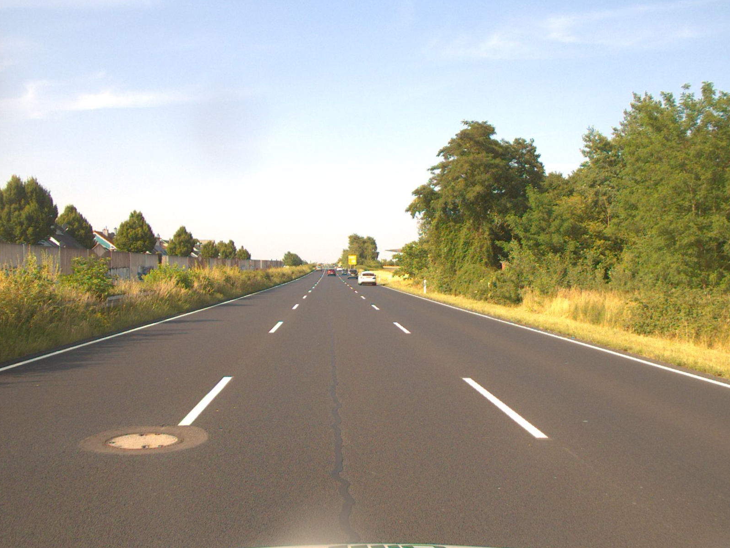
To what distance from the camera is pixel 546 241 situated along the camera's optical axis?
45454 mm

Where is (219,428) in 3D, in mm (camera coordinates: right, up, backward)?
(-1434, -1453, -7281)

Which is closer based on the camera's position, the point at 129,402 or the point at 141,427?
the point at 141,427

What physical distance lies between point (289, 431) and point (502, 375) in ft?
16.7

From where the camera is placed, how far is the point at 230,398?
8963 mm

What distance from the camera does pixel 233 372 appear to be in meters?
11.2

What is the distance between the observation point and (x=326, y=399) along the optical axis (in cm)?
902

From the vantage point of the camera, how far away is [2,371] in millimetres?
11049

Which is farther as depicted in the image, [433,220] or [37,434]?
[433,220]

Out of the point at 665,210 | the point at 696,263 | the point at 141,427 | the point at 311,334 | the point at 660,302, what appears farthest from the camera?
the point at 665,210

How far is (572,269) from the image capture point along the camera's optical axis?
41469 mm

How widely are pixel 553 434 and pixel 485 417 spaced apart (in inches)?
35.3

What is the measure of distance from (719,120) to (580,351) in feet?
71.9

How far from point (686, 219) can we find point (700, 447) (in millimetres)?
26539

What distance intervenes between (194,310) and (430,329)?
11865mm

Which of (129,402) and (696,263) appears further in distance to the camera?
(696,263)

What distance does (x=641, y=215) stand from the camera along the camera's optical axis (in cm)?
3107

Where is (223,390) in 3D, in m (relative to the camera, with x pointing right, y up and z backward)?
(-1.83, -1.43, -9.55)

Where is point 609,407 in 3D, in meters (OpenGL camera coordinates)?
(2.88, -1.50, -8.80)

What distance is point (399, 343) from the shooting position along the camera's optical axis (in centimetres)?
1631

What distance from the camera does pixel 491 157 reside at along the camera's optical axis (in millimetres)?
54216

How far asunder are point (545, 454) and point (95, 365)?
810 centimetres

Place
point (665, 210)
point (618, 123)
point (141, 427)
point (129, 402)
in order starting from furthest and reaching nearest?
point (618, 123) > point (665, 210) > point (129, 402) > point (141, 427)
